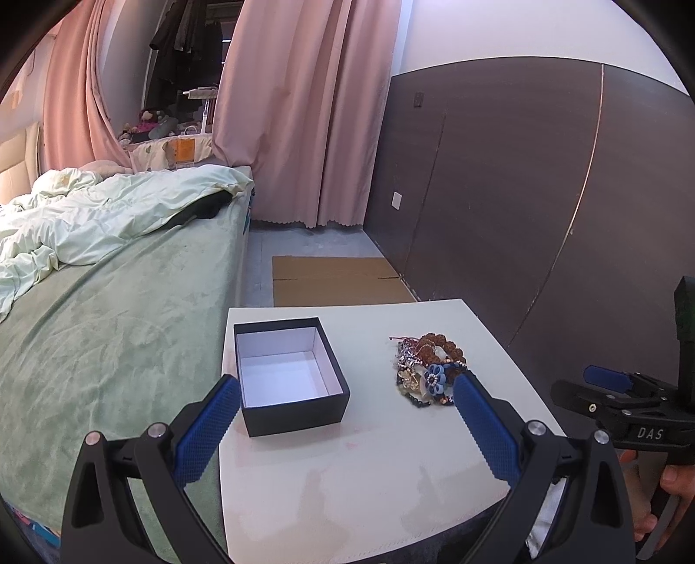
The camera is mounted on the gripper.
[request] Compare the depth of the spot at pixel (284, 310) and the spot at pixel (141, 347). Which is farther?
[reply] the spot at pixel (284, 310)
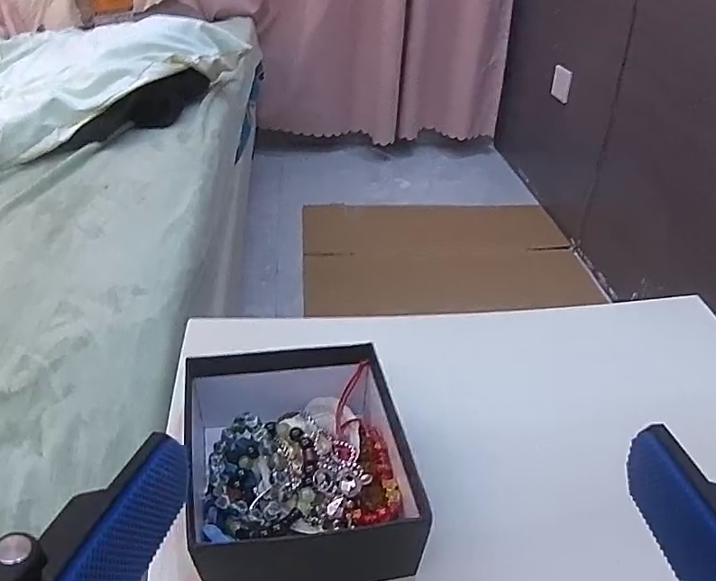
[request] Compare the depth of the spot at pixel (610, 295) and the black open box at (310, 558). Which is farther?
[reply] the spot at pixel (610, 295)
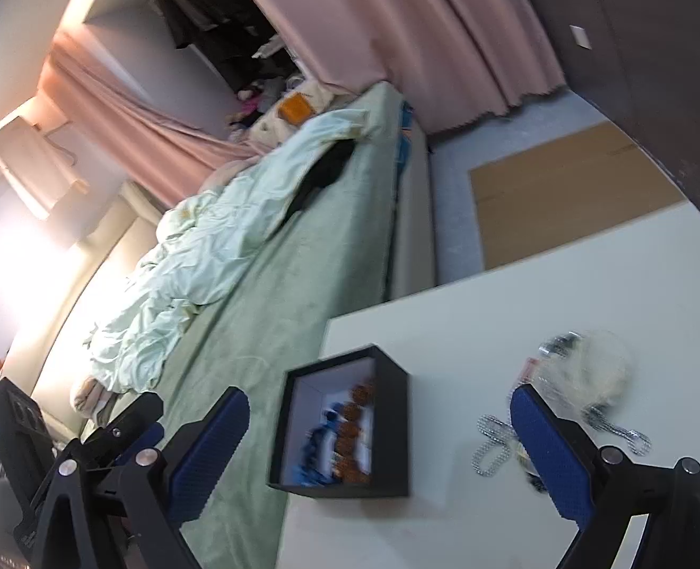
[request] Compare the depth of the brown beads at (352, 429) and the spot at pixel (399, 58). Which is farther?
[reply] the spot at pixel (399, 58)
